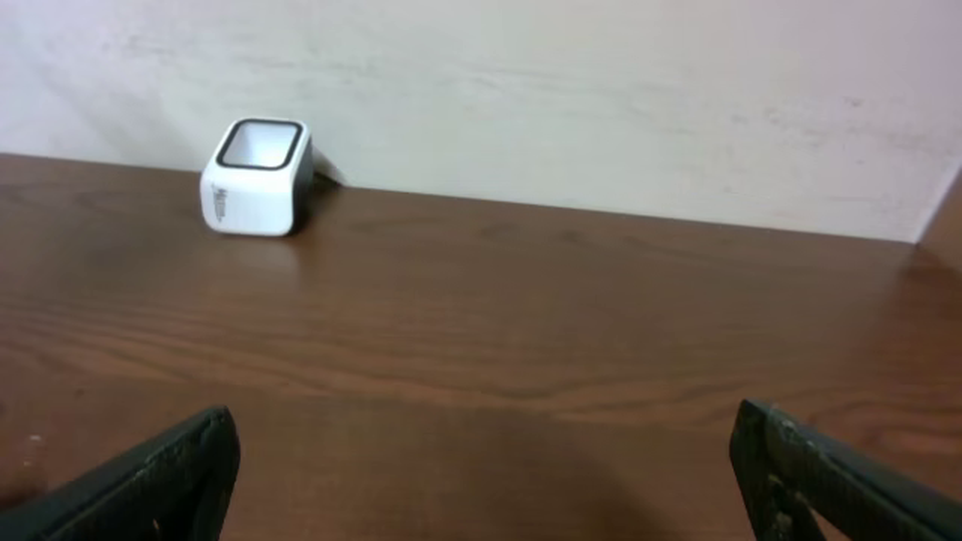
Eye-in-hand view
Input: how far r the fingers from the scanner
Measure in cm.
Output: 43.0
